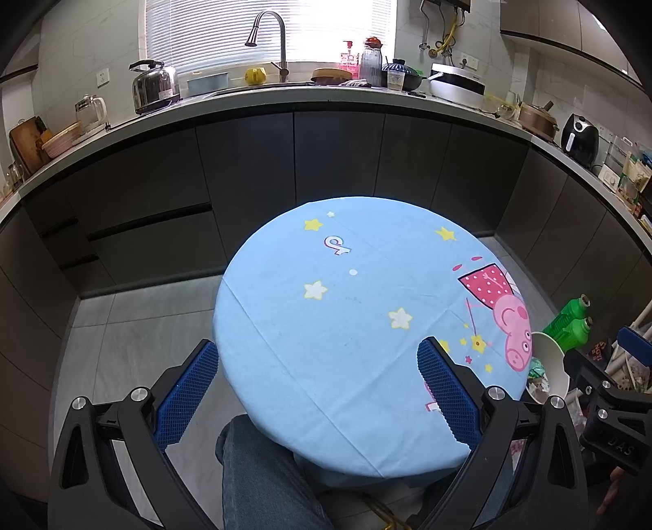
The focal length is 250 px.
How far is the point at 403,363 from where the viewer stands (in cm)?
30.5

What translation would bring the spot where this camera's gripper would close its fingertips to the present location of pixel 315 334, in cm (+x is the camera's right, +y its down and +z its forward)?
(-0.6, 4.7, 20.5)

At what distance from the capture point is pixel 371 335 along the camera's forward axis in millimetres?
336

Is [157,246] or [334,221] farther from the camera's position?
[157,246]

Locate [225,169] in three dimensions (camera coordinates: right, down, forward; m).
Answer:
(-0.339, -0.376, 0.803)

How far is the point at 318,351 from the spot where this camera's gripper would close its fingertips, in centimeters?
19.9

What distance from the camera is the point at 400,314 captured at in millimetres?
361

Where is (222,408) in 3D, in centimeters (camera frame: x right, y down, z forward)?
(-34.5, 47.5, 74.9)

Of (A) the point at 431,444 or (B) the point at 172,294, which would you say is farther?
(B) the point at 172,294

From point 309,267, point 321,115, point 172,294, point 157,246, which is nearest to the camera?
point 309,267

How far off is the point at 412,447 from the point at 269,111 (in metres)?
0.92

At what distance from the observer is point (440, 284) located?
40.2 centimetres

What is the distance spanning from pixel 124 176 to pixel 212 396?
0.89 metres

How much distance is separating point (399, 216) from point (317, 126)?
1.594ft

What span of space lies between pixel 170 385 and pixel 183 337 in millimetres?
1024

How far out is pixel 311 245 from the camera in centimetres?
46.3

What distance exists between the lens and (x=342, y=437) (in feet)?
0.78

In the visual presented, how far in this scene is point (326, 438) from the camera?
0.24 meters

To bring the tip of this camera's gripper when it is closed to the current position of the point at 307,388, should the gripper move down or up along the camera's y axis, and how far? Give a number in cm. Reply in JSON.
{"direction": "down", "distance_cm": 10.3}

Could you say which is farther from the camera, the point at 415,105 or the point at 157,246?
the point at 157,246

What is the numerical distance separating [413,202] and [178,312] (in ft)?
4.00

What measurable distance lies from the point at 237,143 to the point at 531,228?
1.63 meters

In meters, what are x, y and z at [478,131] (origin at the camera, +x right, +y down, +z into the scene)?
(0.751, -0.678, 0.866)

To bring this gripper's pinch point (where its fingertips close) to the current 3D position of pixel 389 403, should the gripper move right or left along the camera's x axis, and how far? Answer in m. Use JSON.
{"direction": "right", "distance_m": 0.084}

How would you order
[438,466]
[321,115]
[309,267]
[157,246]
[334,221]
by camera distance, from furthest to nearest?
[157,246] > [321,115] > [334,221] > [309,267] > [438,466]

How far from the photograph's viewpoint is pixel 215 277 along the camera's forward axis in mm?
1152

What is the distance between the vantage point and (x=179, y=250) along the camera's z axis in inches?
39.27
